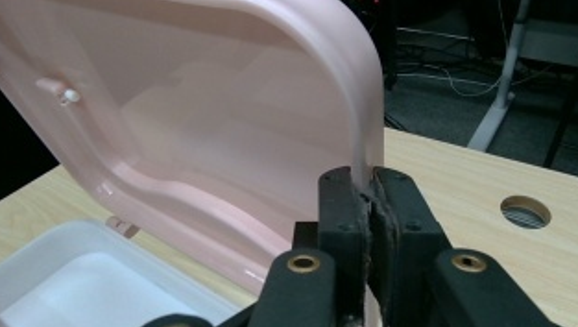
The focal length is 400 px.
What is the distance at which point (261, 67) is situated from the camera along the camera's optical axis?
0.135m

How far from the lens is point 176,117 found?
0.654 feet

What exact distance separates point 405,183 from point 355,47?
0.112ft

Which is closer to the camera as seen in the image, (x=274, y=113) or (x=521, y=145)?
(x=274, y=113)

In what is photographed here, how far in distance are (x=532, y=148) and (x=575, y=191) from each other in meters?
1.171

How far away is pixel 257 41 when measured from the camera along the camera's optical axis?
0.124 meters

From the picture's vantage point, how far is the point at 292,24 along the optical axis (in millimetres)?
87

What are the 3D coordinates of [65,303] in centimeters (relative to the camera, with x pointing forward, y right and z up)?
(26.3, -14.0, -8.9)

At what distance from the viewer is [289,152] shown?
0.164 m

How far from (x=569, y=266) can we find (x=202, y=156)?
0.342 meters

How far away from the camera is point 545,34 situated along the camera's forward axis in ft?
4.501

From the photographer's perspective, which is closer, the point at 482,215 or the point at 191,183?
the point at 191,183

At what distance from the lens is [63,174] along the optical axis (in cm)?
54.3

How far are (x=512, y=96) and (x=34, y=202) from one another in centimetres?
173.8

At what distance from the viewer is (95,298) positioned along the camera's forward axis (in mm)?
268

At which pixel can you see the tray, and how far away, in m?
(47, 294), 0.266 m

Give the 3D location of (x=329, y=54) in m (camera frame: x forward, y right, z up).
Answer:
(0.087, 0.009, 0.024)

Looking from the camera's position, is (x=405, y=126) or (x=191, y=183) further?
(x=405, y=126)
